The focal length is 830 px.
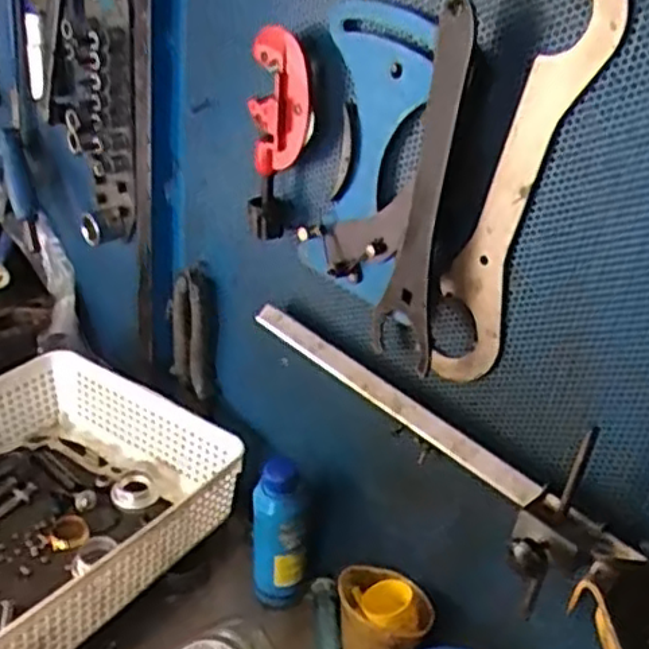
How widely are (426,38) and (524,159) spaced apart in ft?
0.325

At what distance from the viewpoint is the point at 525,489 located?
0.526 metres

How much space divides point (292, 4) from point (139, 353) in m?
0.432

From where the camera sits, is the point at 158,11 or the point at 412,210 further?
the point at 158,11

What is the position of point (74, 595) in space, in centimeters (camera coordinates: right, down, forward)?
(-18.3, 19.8, 60.0)

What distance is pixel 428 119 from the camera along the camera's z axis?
1.682 feet

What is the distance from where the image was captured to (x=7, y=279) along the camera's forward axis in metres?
0.945

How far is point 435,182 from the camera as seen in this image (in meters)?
0.509

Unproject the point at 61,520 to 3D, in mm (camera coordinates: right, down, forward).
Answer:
(-235, 175, 736)

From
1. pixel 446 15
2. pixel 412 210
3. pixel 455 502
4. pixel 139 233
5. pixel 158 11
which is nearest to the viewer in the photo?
pixel 446 15

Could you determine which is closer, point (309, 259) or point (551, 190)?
point (551, 190)

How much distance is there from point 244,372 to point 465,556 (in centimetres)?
28.0

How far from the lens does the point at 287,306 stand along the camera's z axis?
675mm

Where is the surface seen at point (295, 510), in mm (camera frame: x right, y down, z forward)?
(-24, 155, 683)

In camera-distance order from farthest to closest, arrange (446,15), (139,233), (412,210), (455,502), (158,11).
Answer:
(139,233) → (158,11) → (455,502) → (412,210) → (446,15)

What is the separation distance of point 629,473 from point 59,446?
1.808ft

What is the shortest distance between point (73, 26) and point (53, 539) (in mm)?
454

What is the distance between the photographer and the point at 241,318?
74.8 cm

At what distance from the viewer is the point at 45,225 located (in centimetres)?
97.5

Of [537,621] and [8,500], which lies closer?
[537,621]

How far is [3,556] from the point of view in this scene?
700 millimetres

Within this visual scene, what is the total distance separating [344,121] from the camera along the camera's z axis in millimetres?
565

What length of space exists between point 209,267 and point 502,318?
0.319m
